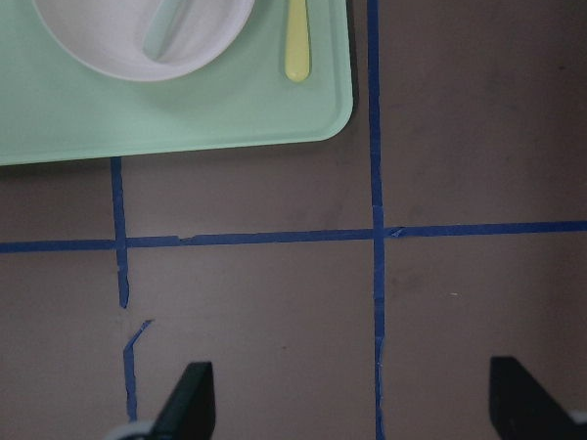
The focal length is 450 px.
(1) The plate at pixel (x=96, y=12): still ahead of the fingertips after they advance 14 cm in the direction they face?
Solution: yes
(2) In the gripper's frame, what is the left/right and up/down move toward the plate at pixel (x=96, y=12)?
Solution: 20.9 cm to the left and 20.5 cm up
